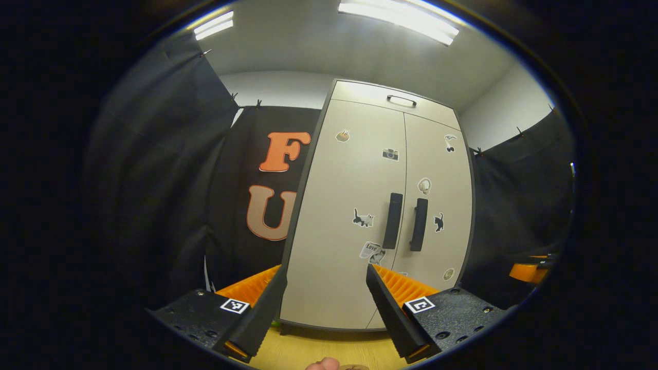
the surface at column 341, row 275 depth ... 343 mm
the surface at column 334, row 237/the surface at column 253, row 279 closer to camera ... The surface at column 253, row 279
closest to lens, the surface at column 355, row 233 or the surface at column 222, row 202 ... The surface at column 355, row 233
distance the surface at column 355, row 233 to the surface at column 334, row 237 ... 50 mm
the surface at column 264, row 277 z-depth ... 112 mm
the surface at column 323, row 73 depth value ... 1685 mm
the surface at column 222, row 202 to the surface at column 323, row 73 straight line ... 2090 mm
